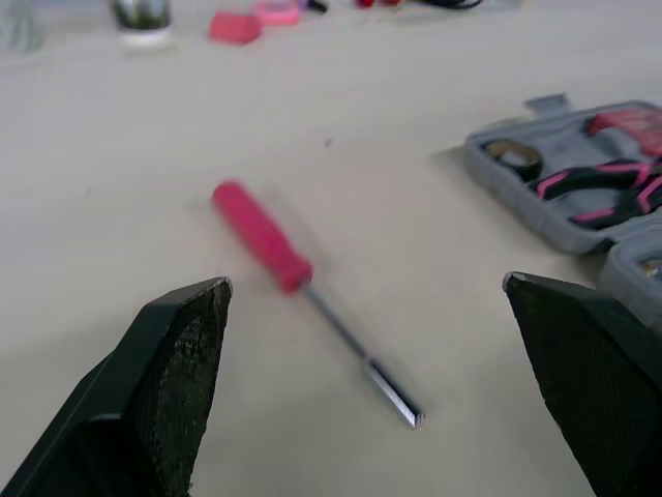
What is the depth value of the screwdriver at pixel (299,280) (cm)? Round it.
21cm.
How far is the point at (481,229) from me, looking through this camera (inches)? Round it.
9in.
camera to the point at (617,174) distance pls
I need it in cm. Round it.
27cm.
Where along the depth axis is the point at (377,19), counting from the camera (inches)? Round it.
21in.
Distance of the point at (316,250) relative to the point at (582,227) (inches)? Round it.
6in.
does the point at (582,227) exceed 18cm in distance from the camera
Yes.
